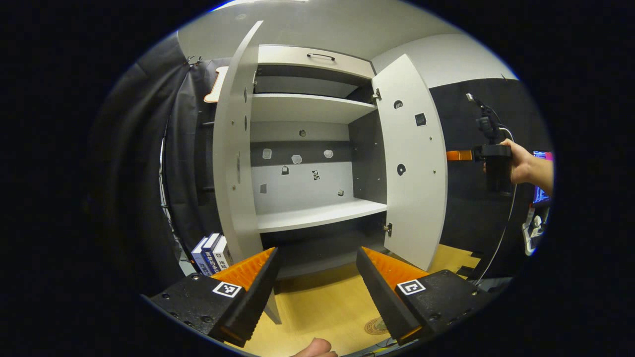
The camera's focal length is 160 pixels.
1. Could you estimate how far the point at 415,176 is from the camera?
roughly 40.5 cm
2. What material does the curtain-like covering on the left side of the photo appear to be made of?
It appears to be made of fabric.
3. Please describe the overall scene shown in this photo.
A wide-angle view shows a pale cabinet with its two doors open, revealing shelves that hold no evident objects and several small markers or stickers on its inner surfaces. Two gripper fingers extend into view from below, with some books standing to the left. On the right, a person's hand holds a dark device in front of a black backdrop.
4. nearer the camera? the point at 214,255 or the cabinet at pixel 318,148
the point at 214,255
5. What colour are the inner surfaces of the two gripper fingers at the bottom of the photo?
The inner surfaces of the gripper fingers are orange.
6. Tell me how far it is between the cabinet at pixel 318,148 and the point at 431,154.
roughly 48.8 cm
